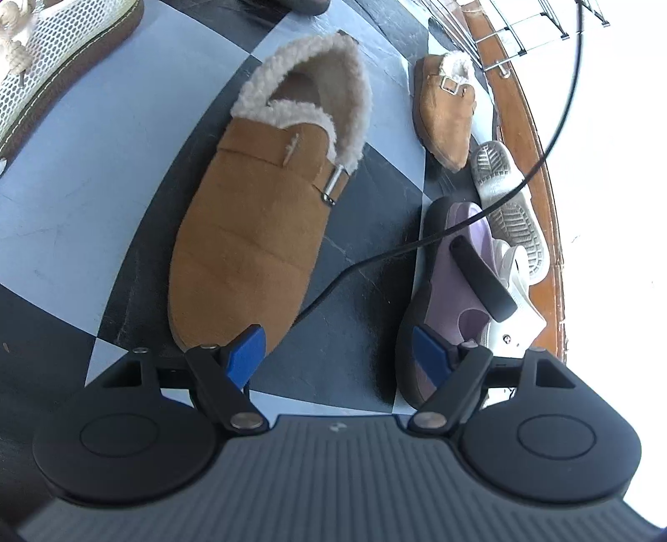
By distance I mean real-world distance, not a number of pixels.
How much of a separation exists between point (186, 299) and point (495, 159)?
550 millimetres

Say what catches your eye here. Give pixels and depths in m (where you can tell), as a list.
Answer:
- matching tan slipper [446, 113]: 0.403 m
- black cable [375, 259]
- tan fleece-lined slipper [259, 217]: 0.167 m
- purple clog [446, 284]: 0.311 m
- white clog [509, 200]: 0.472 m

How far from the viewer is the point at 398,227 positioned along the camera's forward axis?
355mm

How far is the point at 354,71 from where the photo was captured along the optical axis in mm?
190

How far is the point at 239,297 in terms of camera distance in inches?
6.65

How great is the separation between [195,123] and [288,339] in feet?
0.611

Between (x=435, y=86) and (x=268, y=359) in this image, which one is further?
(x=435, y=86)

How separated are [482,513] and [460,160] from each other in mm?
463

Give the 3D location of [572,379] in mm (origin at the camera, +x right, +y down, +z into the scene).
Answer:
(71, 33, 69)

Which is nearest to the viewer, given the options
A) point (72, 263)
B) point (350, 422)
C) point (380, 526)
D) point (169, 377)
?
point (380, 526)

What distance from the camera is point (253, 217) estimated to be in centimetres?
16.6

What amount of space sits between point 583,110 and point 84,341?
107.8cm

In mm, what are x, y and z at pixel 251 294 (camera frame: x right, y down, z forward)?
(-48, 15, 172)

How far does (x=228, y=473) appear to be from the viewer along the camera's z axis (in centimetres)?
4.6

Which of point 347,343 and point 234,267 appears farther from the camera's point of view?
point 347,343

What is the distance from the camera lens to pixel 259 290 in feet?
0.572

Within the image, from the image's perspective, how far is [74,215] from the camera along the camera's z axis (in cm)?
14.3

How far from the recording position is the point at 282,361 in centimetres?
23.4
